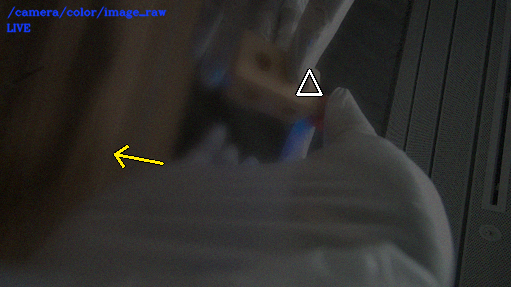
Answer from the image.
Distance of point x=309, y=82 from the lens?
119 mm
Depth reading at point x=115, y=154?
238 mm
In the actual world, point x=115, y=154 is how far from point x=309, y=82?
259 mm
